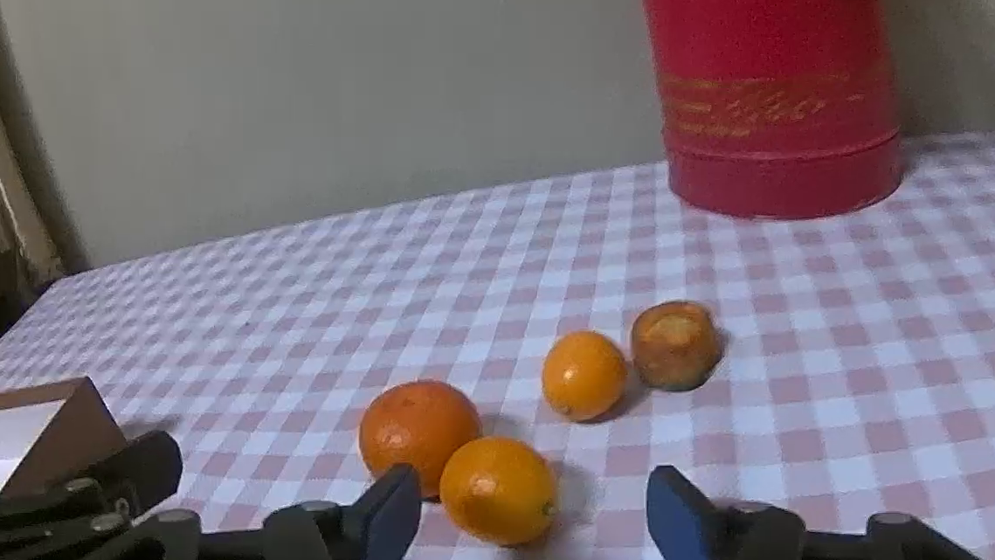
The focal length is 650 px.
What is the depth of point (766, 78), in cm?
30.1
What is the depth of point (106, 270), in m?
0.59
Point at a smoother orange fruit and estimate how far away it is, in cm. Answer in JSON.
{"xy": [417, 424], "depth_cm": 20.5}
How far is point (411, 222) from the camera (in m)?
0.46
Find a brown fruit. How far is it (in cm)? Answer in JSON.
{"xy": [679, 349], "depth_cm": 22.9}
